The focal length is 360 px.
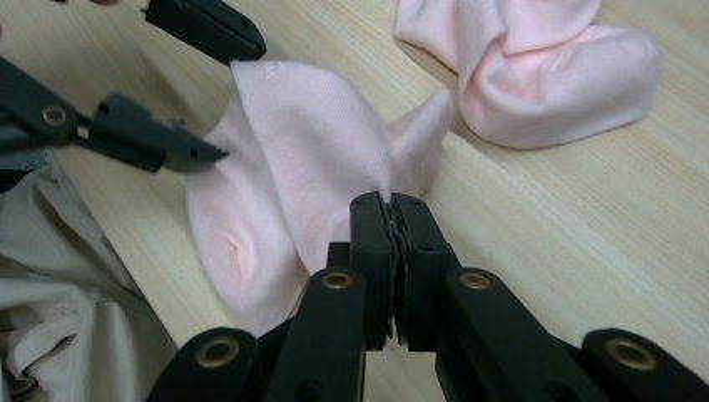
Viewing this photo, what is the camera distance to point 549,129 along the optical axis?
0.134m

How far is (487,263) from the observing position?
13.3 cm

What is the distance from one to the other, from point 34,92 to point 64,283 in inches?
5.36

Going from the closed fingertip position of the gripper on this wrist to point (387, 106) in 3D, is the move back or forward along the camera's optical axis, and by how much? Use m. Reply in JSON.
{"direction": "forward", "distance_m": 0.045}

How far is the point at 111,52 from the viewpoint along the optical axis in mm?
187

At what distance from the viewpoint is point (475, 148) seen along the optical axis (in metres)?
0.146

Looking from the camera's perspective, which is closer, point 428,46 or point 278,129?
point 278,129

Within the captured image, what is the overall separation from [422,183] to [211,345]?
3.76 inches

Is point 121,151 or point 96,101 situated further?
point 96,101

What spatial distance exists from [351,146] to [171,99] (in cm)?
12.5

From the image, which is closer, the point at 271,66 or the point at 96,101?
the point at 271,66

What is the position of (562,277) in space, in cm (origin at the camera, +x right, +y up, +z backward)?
(7.4, -2.7, -12.8)

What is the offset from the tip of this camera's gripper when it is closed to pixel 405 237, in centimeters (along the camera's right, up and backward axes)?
(0.2, -0.1, 3.3)

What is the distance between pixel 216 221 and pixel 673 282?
0.163m

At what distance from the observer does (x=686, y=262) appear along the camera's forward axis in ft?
0.409

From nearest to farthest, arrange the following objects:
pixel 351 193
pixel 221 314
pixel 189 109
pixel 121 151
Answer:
pixel 351 193
pixel 121 151
pixel 221 314
pixel 189 109

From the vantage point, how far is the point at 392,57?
16.4 centimetres

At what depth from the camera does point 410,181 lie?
10.2 centimetres

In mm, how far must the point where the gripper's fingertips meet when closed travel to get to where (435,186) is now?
41

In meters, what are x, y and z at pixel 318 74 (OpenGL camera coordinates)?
(-0.009, 0.033, -0.094)

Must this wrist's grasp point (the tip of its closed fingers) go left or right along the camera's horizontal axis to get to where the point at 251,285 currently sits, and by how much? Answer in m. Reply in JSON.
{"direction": "left", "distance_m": 0.041}

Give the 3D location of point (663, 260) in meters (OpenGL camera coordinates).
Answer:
(0.108, -0.021, -0.126)

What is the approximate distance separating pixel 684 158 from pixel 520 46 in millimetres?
74

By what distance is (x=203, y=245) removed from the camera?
0.452ft

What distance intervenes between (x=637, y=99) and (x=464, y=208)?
7.6 centimetres

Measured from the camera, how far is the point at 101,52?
0.616 feet

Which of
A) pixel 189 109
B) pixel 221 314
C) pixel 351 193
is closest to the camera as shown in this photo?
pixel 351 193
